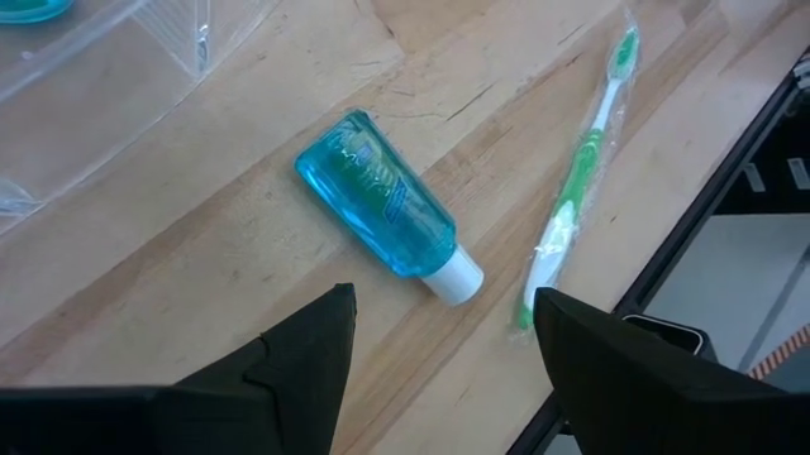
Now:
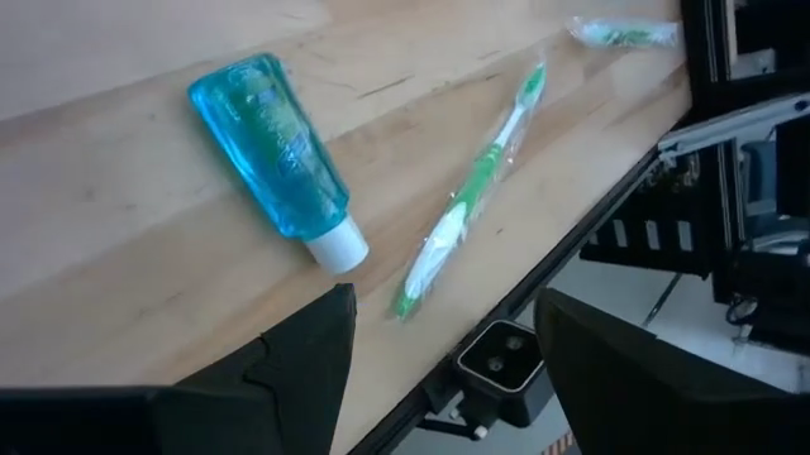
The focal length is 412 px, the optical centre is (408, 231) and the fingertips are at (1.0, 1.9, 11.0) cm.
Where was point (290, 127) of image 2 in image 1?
[390, 175]
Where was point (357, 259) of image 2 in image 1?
[475, 286]
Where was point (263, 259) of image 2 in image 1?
[385, 302]
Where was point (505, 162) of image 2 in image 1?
[608, 146]
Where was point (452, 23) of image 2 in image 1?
[524, 15]
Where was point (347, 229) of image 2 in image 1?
[460, 258]
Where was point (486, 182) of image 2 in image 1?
[591, 173]
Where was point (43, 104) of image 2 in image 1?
[191, 206]
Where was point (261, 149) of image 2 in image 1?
[367, 203]
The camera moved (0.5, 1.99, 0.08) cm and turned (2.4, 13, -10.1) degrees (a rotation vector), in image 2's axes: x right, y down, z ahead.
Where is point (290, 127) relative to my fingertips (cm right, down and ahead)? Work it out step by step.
In image 1: (390, 175)
Lens distortion: small
Without the rotation = (390, 175) rotated by (-2.4, -13, 10.1) degrees = (304, 180)
Disparity in y = 180 - 127 = 53 px
Pixels from centre = 180 - 231 = -51 px
Depth = (focal length * move down - pixels from centre * move ahead) / disparity = (412 * 1.99 - (-51) * 0.08) / 53 = (819.88 - (-4.08)) / 53 = 823.96 / 53 = 15.5 cm
Right of the camera = (x - centre x) * depth / focal length = (290 - 408) * 15.5 / 412 = -4.4 cm
Down from the camera = (y - centre y) * depth / focal length = (127 - 231) * 15.5 / 412 = -3.9 cm
Offset = (right, down, depth) - fingertips = (-4.4, -3.9, 15.5) - (1.0, 1.9, 11.0) = (-5.4, -5.8, 4.5) cm
Is that point where the fingertips would close? no
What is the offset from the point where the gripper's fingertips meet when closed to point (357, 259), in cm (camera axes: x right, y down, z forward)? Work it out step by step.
In image 1: (475, 286)
Lens distortion: small
Without the rotation = (475, 286) rotated by (-2.4, -13, 10.1) degrees = (369, 306)
Disparity in y = 306 - 259 = 47 px
Pixels from centre = 306 - 231 = 75 px
Depth = (focal length * move down - pixels from centre * move ahead) / disparity = (412 * 1.99 - 75 * 0.08) / 47 = (819.88 - 6) / 47 = 813.88 / 47 = 17.3 cm
Right of the camera = (x - centre x) * depth / focal length = (357 - 408) * 17.3 / 412 = -2.1 cm
Down from the camera = (y - centre y) * depth / focal length = (259 - 231) * 17.3 / 412 = 1.2 cm
Offset = (right, down, depth) - fingertips = (-2.1, 1.2, 17.3) - (1.0, 1.9, 11.0) = (-3.1, -0.7, 6.3) cm
Is that point where the fingertips would close? no
